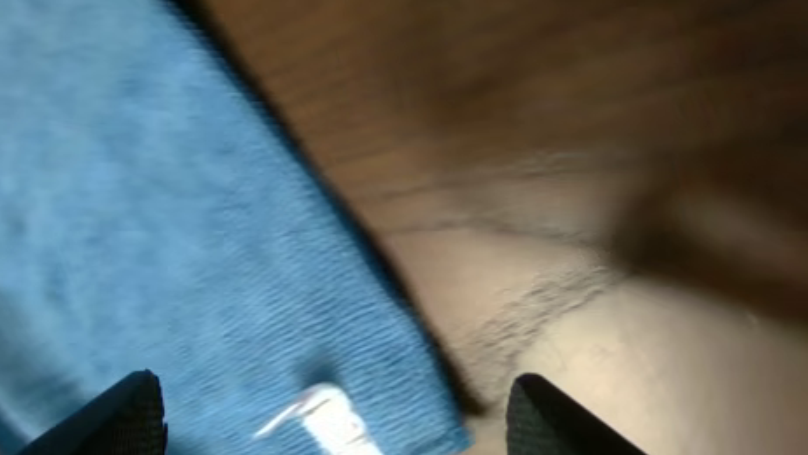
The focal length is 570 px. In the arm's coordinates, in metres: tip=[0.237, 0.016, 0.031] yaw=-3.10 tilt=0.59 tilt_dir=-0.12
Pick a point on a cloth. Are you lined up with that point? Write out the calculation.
Cloth: at (112, 228)
Where the gripper would land: (445, 299)
Gap right in the image: about -0.129 m
Gap up in the image: about -0.011 m (measured in the arm's xy plane; from this camera angle, the point appears above the landing spot)
Image right, in the arm's axes = (cos(yaw), sin(yaw)) = (cos(-3.10), sin(-3.10)) = (-0.999, -0.042)
Image up, in the arm's axes = (-sin(yaw), cos(yaw)) = (0.042, -0.999)
Move = gap right * image right + gap up * image up = -0.129 * (-0.999, -0.042) + (-0.011) * (0.042, -0.999) = (0.128, 0.016) m
Goal = tip + move = (0.237, 0.016) + (0.128, 0.016) = (0.365, 0.032) m
Distance to move = sqrt(0.128^2 + 0.016^2) = 0.129 m
Lined up (within 0.02 m)? 0.129 >= 0.02, so no
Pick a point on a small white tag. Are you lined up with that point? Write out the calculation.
Small white tag: at (326, 413)
Where the gripper would land: (445, 299)
Gap right in the image: about -0.033 m
Gap up in the image: about -0.047 m
Image right, in the arm's axes = (cos(yaw), sin(yaw)) = (cos(-3.10), sin(-3.10)) = (-0.999, -0.042)
Image up, in the arm's axes = (-sin(yaw), cos(yaw)) = (0.042, -0.999)
Move = gap right * image right + gap up * image up = -0.033 * (-0.999, -0.042) + (-0.047) * (0.042, -0.999) = (0.031, 0.048) m
Goal = tip + move = (0.237, 0.016) + (0.031, 0.048) = (0.268, 0.064) m
Distance to move = sqrt(0.031^2 + 0.048^2) = 0.057 m
Lined up (within 0.02 m)? 0.057 >= 0.02, so no
